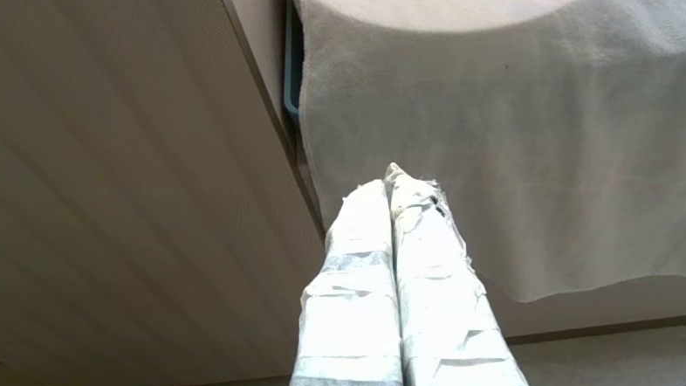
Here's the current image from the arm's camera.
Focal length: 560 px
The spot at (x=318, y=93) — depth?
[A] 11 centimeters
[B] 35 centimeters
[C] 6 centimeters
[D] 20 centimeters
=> B
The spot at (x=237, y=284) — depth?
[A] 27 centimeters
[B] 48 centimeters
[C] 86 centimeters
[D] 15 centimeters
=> B
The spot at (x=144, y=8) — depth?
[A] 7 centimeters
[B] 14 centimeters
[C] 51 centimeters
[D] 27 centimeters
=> D
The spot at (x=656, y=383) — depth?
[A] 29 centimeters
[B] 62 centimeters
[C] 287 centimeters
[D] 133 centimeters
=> B
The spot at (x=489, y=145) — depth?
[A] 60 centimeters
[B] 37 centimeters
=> B
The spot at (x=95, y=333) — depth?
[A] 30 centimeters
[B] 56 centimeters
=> B
